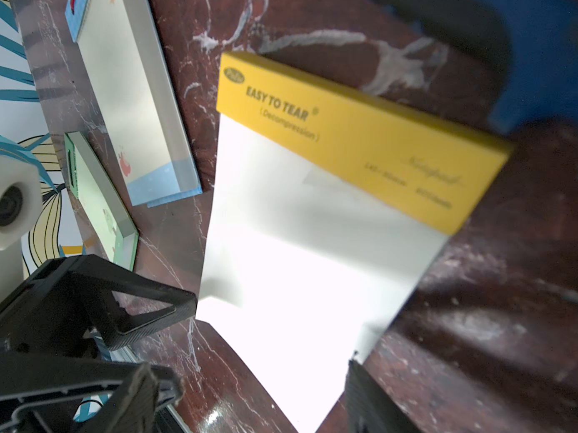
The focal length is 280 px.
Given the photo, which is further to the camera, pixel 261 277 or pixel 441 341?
pixel 261 277

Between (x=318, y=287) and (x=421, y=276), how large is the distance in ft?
0.12

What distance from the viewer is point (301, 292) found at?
11.9 cm

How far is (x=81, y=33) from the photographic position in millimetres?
183

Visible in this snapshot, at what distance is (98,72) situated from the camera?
183 mm

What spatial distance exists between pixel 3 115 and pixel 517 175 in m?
0.66

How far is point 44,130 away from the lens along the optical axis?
46.0 centimetres

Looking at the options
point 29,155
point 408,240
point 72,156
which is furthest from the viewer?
point 29,155

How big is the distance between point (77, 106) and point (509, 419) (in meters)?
0.40

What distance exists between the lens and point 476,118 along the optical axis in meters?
0.08

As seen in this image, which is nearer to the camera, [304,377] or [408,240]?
[408,240]

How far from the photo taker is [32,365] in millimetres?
105

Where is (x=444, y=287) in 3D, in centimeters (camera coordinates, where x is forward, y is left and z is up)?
(9.5, -4.7, -2.1)

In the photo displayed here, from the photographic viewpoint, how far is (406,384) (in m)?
0.11

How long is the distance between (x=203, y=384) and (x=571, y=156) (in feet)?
0.94

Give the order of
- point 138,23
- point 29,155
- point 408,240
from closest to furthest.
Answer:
point 408,240 → point 138,23 → point 29,155

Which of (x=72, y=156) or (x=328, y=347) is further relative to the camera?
(x=72, y=156)

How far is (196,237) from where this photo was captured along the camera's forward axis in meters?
0.19

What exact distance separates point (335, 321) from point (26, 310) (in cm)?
15.3

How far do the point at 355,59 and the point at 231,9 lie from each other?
0.06 m

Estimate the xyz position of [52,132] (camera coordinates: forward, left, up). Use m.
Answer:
(0.407, 0.388, 0.129)

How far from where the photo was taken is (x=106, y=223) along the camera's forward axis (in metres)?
0.28

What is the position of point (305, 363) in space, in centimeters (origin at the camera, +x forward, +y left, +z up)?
(13.3, -0.7, -6.4)
